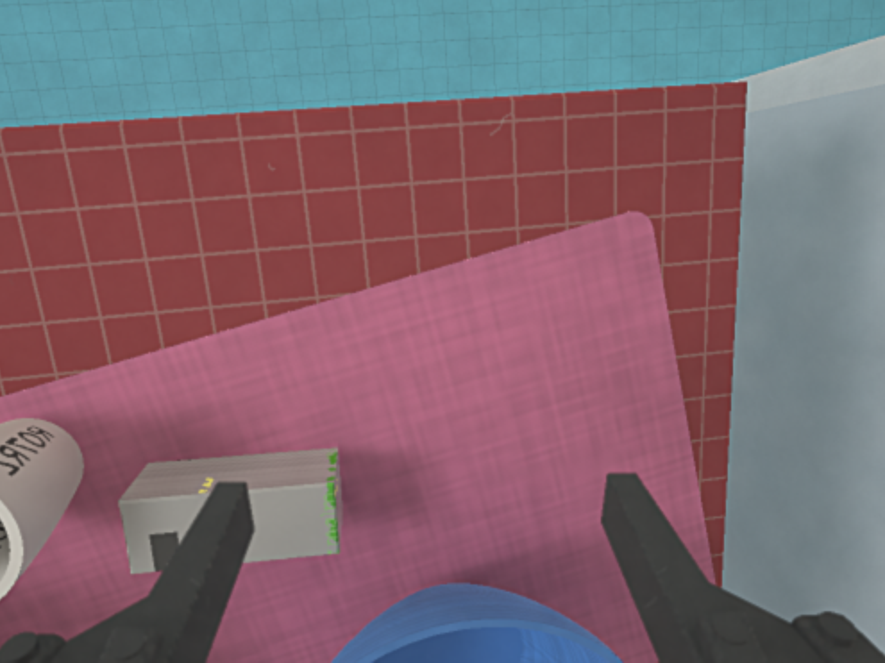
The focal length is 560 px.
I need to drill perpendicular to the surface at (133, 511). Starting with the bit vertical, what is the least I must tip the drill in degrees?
1
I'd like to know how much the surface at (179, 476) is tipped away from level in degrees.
90
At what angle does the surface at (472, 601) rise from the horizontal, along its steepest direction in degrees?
67
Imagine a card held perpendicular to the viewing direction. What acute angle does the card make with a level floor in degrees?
16
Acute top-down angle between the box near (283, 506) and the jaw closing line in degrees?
1
